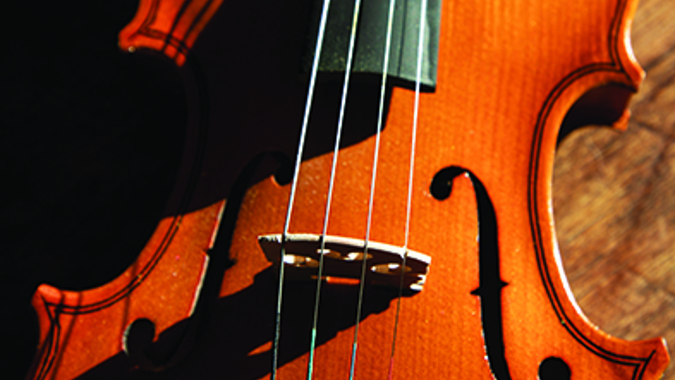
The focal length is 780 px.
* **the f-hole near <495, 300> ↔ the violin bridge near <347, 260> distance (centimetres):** 4.2
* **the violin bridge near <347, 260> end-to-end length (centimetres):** 4.2
